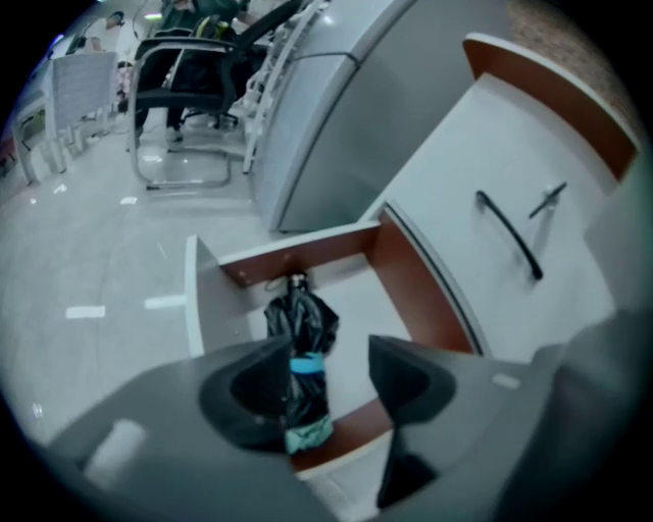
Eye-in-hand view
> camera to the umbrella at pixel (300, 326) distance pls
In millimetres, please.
Somewhere near 205 millimetres.
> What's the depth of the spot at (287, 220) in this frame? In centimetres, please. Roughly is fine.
Looks like 62 centimetres.
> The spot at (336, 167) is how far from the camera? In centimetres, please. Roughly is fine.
Roughly 49 centimetres from the viewpoint.
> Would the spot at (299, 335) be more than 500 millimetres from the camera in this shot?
No.
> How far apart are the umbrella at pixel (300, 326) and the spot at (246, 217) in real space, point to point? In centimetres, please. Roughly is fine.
About 62 centimetres apart.
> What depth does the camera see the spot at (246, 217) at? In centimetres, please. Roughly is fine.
It's 64 centimetres away.
